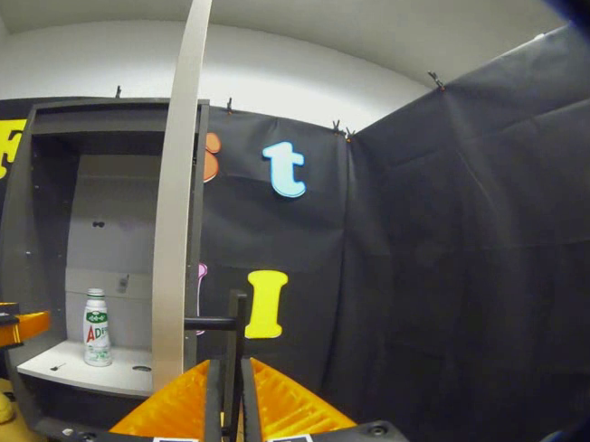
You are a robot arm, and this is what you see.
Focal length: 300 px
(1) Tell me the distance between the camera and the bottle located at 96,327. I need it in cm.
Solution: 43.1 cm.
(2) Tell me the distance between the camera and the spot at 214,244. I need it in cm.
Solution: 93.5 cm.
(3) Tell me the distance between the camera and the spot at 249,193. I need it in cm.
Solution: 102.4 cm.
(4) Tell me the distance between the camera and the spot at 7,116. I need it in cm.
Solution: 66.0 cm.
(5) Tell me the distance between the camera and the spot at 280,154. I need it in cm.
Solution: 110.9 cm.
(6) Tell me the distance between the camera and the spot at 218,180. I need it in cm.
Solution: 98.7 cm.
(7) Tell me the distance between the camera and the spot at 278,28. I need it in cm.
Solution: 154.9 cm.
